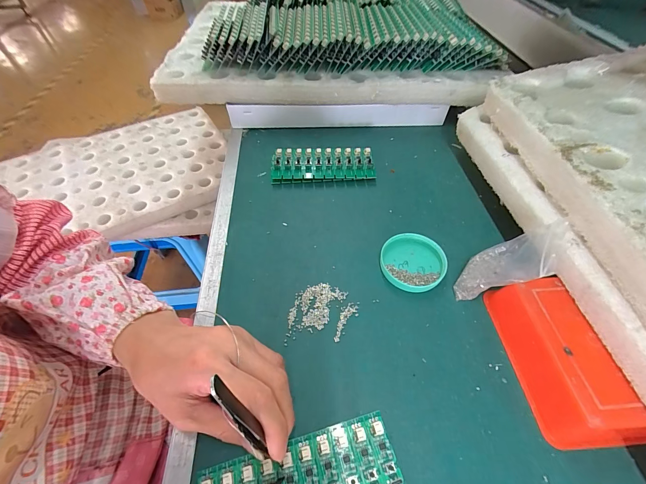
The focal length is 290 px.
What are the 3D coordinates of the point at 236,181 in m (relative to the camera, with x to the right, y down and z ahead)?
(-0.117, -0.082, 0.396)

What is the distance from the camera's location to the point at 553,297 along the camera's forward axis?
24.8 centimetres

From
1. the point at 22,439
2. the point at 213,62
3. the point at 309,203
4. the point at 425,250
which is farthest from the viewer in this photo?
the point at 213,62

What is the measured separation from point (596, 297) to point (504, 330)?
72 mm

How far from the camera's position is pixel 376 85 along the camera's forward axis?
0.421 metres

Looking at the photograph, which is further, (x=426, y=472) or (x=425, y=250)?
(x=425, y=250)

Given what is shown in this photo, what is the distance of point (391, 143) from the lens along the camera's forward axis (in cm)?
45.2

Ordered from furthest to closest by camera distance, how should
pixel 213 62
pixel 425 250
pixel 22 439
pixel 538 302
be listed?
pixel 213 62 → pixel 425 250 → pixel 538 302 → pixel 22 439

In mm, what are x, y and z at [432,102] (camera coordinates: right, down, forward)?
(166, -212, 442)

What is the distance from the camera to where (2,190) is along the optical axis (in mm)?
248

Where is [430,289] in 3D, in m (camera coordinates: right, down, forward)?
(0.109, 0.049, 0.297)

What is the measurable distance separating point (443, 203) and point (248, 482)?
1.125 ft

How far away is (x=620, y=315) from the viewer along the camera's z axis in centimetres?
20.8

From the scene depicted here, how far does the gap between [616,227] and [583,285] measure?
0.164ft

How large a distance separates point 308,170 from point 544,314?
11.73 inches

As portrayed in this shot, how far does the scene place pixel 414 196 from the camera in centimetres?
38.1

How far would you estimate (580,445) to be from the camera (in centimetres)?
21.5

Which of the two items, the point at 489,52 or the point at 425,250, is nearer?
the point at 425,250

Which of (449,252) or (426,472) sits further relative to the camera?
(449,252)

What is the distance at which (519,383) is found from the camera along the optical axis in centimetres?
24.5

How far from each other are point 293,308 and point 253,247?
91 mm

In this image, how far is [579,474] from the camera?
0.207m

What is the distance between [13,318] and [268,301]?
219mm
